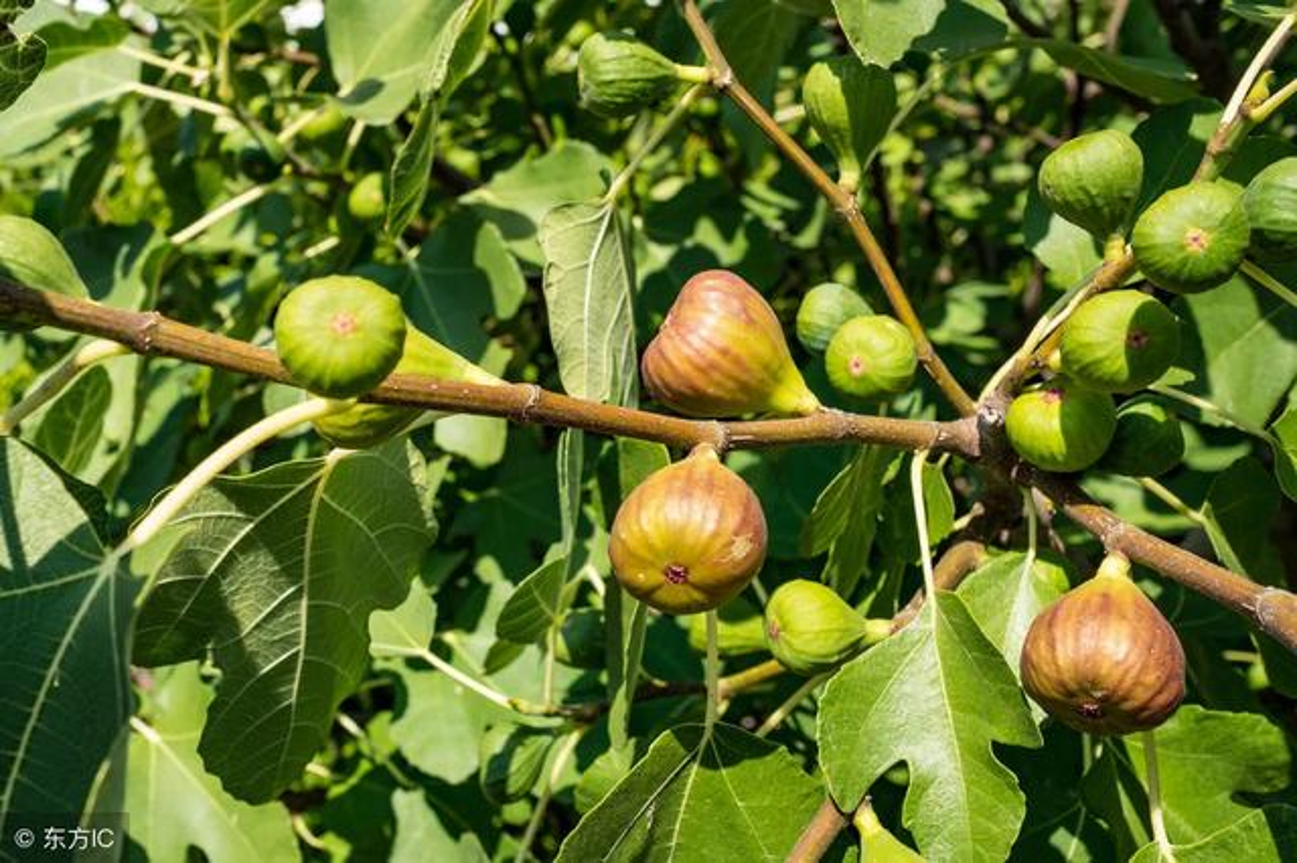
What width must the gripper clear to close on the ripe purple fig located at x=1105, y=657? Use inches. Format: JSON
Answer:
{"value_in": 1.7}
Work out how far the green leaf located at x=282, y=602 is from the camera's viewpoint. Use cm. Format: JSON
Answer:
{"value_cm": 63.7}
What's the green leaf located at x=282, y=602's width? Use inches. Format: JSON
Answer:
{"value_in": 2.9}
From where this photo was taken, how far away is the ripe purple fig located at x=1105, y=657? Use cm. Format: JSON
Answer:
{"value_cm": 55.1}
